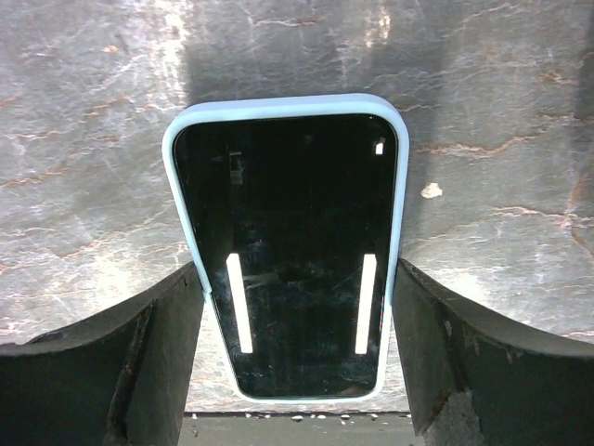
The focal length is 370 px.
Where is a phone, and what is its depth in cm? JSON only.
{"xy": [288, 252], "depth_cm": 13.1}
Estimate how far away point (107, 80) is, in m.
0.109
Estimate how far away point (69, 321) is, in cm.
17.0
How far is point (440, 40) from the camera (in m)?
0.103
